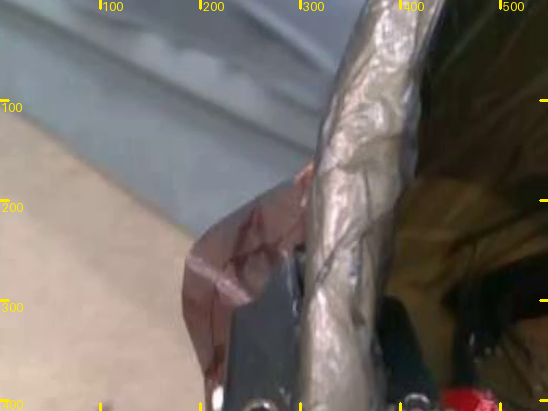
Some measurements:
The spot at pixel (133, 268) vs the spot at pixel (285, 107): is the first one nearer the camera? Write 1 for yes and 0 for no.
0

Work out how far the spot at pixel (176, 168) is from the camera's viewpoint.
Somewhere near 65.9 cm.

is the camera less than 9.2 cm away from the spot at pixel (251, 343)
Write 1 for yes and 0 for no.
0

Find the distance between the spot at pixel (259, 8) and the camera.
Somewhere near 48.7 cm.

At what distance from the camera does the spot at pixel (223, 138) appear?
It's roughly 57.6 cm from the lens.

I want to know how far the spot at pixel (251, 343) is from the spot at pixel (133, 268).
Straight line: 56.6 cm.

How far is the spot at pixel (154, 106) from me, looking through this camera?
Approximately 64.0 cm.

